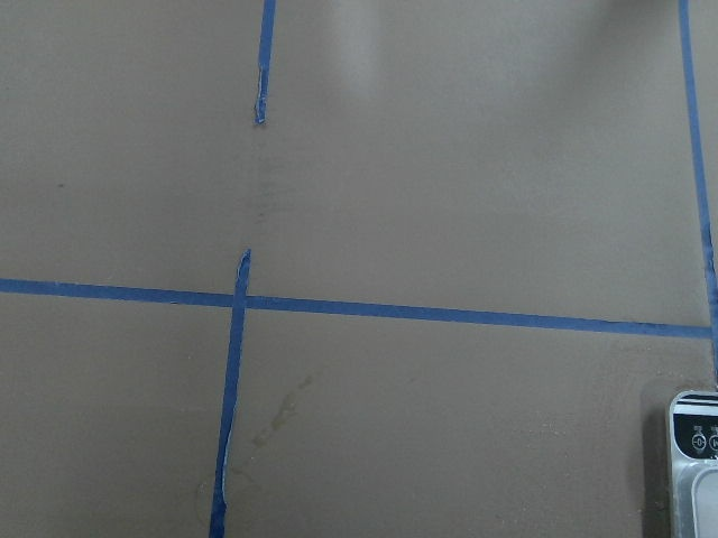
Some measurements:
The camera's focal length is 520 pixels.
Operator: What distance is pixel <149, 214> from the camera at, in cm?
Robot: It's about 41 centimetres away.
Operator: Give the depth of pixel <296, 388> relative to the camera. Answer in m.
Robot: Depth: 0.39 metres.
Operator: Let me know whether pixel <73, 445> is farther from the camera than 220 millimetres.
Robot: Yes.
